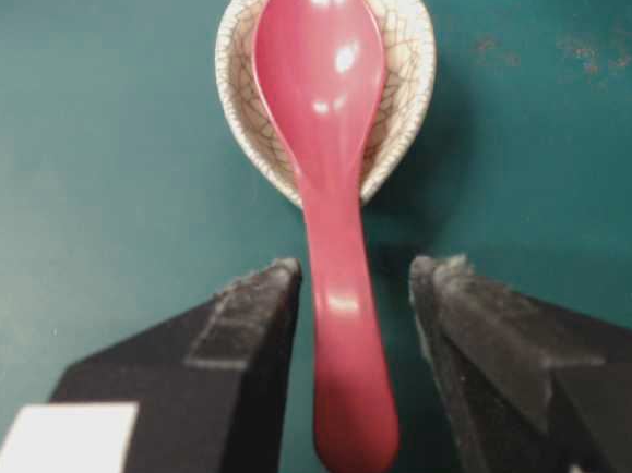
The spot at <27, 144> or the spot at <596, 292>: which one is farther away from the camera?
spot at <27, 144>
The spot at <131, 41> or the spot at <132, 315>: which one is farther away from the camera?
spot at <131, 41>
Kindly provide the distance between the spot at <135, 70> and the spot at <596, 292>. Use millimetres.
158
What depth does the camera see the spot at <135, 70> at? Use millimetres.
234
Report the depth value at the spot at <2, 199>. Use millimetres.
212
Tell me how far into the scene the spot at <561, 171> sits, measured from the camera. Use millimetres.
210
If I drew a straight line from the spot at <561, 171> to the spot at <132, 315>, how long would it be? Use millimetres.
130
